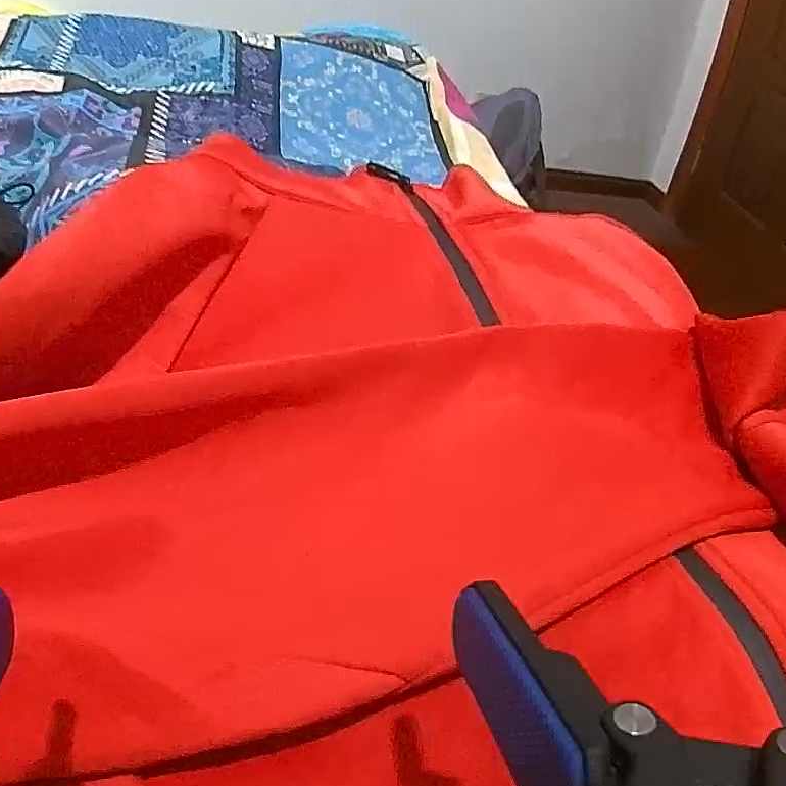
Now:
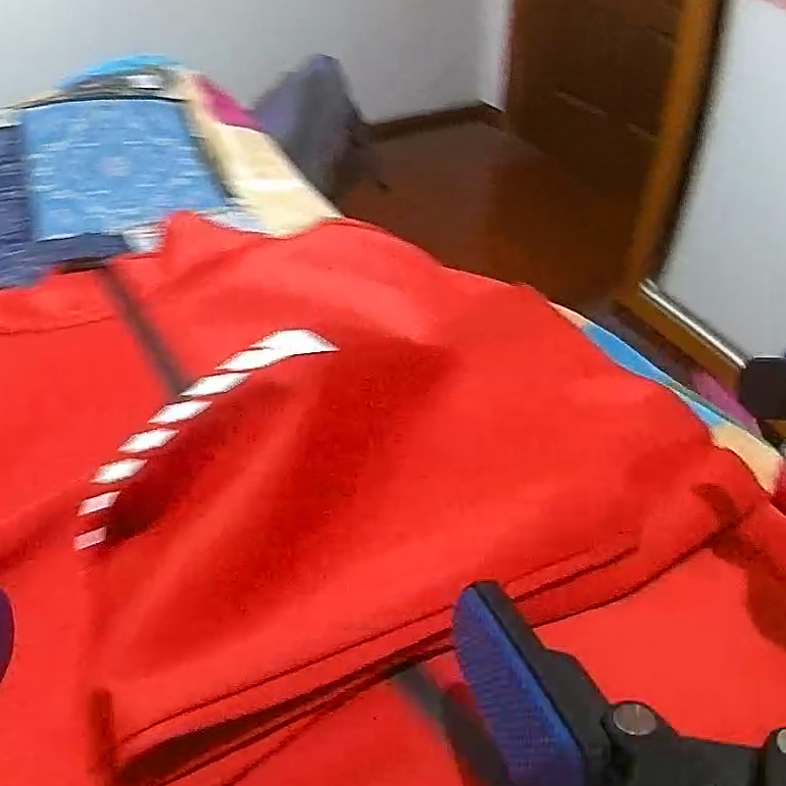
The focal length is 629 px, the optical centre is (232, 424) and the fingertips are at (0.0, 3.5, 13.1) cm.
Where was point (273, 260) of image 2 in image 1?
[557, 228]
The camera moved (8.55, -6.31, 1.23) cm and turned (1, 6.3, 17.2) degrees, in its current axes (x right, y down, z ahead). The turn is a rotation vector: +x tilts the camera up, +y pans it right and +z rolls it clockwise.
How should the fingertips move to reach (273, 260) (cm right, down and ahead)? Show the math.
In image 1: (557, 228)
Lens distortion: too large to triangulate
Depth ≈ 30.5 cm
Right of the camera = (x - centre x) × depth / focal length = (273 - 232) × 30.5 / 629 = 2.0 cm
Down from the camera = (y - centre y) × depth / focal length = (260 - 424) × 30.5 / 629 = -8.0 cm
Offset = (right, down, depth) - fingertips = (2.0, -8.0, 30.5) - (0.0, 3.5, 13.1) = (2.0, -11.5, 17.4) cm
Between the fingers? no
